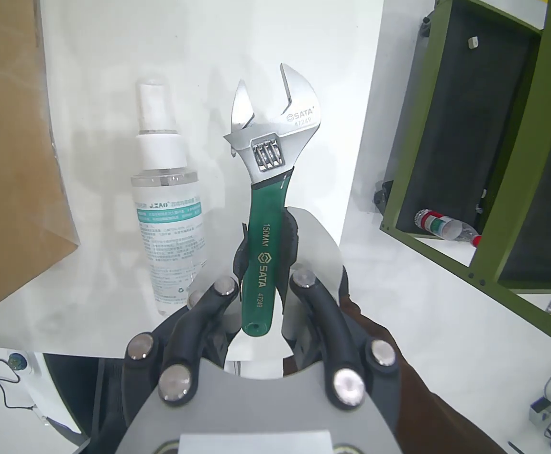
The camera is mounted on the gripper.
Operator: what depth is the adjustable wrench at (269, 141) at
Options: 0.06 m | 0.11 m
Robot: 0.11 m
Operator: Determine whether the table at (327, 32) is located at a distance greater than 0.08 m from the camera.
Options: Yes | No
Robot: Yes
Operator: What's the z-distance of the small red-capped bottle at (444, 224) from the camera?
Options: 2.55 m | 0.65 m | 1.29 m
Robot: 0.65 m
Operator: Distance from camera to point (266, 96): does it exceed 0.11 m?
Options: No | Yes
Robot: Yes
